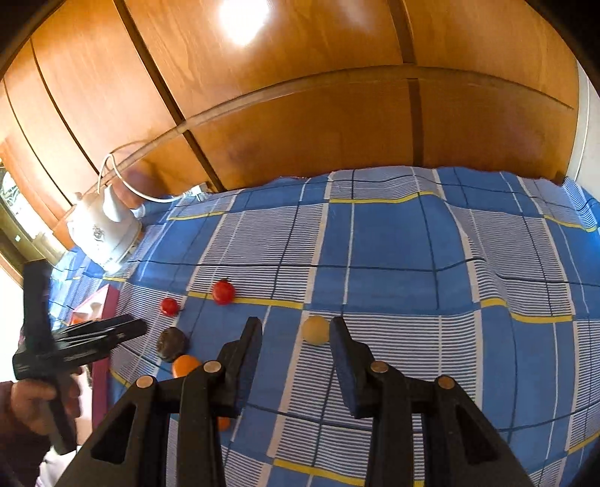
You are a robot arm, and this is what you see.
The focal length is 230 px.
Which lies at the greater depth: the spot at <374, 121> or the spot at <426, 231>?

spot at <374, 121>

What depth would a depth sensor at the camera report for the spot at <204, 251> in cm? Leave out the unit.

34

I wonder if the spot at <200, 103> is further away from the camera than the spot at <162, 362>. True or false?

true

